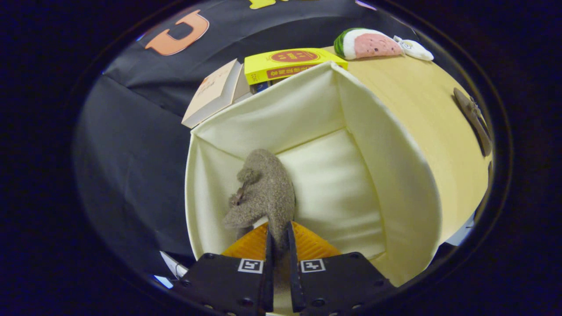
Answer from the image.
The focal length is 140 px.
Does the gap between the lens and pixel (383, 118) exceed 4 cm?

Yep.

